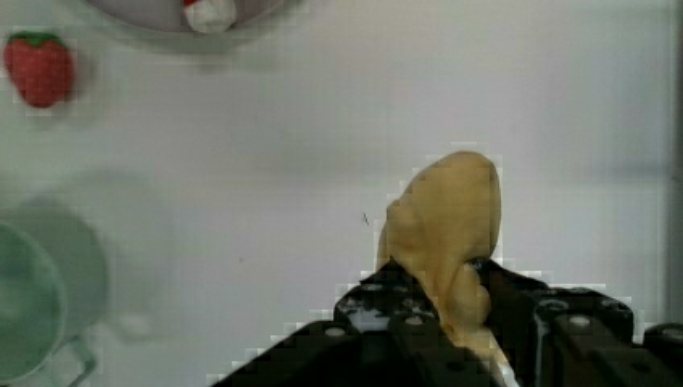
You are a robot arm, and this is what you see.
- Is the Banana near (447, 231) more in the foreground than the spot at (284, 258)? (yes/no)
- yes
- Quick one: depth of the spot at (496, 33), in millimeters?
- 401 mm
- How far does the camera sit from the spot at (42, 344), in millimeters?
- 366 mm
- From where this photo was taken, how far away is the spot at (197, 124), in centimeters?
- 40 cm
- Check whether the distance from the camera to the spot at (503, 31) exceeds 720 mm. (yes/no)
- no
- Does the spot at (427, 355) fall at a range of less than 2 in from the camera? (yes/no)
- no
